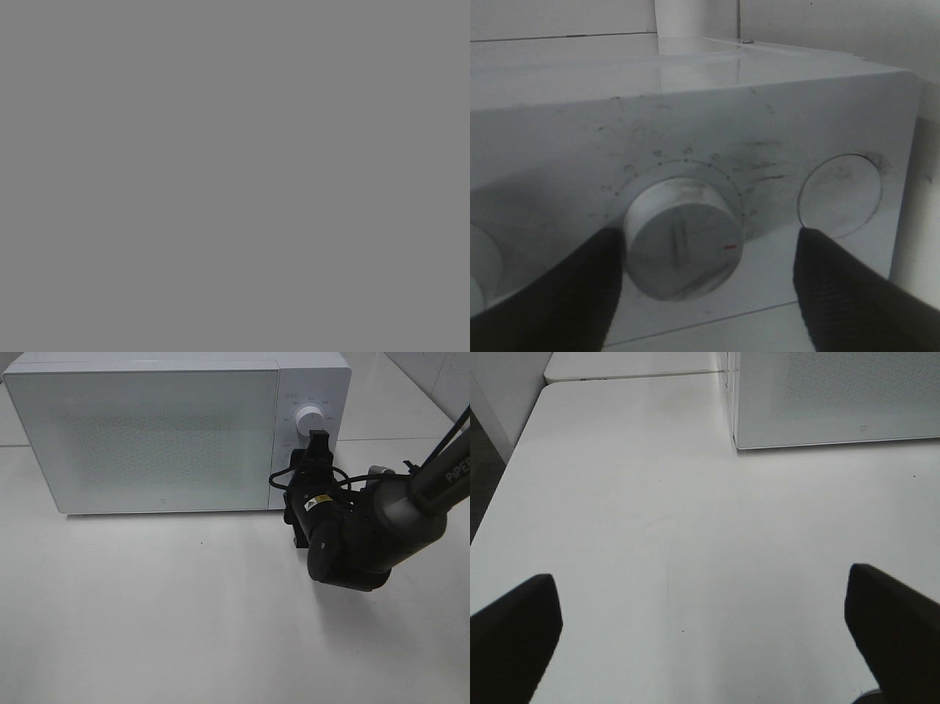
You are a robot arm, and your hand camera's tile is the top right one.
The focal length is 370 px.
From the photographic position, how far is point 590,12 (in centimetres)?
79.2

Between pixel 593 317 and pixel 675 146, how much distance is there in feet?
0.175

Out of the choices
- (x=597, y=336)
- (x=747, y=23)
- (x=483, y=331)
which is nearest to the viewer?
(x=483, y=331)

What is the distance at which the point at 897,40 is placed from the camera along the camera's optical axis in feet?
0.540

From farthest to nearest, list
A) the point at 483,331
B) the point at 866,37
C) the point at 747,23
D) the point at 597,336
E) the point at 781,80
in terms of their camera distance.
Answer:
the point at 747,23, the point at 866,37, the point at 781,80, the point at 597,336, the point at 483,331

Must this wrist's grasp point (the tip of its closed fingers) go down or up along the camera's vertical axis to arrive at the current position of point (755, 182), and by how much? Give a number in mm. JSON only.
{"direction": "up", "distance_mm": 24}

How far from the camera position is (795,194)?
0.437 feet

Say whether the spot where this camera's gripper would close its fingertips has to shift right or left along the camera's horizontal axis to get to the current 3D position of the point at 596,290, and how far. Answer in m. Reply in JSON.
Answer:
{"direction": "left", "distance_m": 0.029}

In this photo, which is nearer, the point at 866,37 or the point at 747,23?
the point at 866,37

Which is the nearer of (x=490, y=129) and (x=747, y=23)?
(x=490, y=129)

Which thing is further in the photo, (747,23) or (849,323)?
(747,23)

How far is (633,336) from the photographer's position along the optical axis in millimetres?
138

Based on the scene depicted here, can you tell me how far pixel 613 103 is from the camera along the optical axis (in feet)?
0.351

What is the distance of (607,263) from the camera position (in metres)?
0.106

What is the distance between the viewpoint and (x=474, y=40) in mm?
739

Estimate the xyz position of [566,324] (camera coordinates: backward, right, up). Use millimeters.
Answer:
(-78, -29, -34)

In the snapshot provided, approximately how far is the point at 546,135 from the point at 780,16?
8.58 inches

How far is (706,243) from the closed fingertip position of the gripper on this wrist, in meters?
0.011

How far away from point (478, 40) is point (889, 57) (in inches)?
31.80

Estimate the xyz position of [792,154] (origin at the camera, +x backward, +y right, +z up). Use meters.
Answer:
(-0.127, 0.030, 0.003)

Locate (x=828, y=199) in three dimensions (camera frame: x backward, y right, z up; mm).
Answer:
(-137, 46, -14)

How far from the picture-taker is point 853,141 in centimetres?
13.2

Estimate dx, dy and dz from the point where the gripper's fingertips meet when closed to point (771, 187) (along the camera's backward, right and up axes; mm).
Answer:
(-9, 23, 22)

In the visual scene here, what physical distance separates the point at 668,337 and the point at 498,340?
91mm

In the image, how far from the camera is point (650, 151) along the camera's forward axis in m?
0.114

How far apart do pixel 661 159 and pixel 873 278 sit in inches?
2.63

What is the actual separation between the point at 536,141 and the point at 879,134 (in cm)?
11.5
